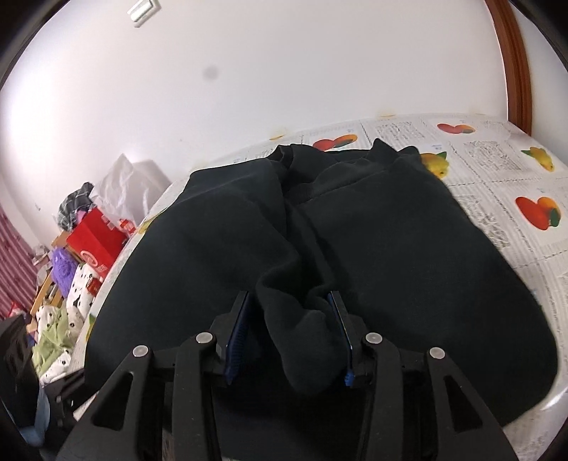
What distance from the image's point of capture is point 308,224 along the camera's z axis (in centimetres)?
16.3

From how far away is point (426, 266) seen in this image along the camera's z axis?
0.377 ft

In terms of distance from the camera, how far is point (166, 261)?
0.457ft

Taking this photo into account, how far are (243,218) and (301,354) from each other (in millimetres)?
98

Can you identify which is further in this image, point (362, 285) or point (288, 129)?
point (288, 129)

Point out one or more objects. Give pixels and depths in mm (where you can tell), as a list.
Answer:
- sweatshirt (408, 248): 126 mm
- bunched black sleeve (302, 330): 92 mm
- red box (94, 245)

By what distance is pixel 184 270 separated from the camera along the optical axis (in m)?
0.135

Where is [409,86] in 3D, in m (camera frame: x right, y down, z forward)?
(0.242, -0.301, 0.306)

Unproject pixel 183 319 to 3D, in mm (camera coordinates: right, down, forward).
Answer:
(-62, 48, 116)

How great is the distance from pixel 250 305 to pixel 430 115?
47.2 cm

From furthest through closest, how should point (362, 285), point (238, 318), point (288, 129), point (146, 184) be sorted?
point (146, 184)
point (288, 129)
point (362, 285)
point (238, 318)

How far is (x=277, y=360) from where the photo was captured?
96 mm

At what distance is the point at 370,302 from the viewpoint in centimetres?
11.7

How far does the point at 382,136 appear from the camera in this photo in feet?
1.021

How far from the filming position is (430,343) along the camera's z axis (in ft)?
0.289

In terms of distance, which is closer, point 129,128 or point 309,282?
point 309,282

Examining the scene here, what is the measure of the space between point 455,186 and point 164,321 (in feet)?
0.949

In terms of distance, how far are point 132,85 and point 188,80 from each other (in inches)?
7.57
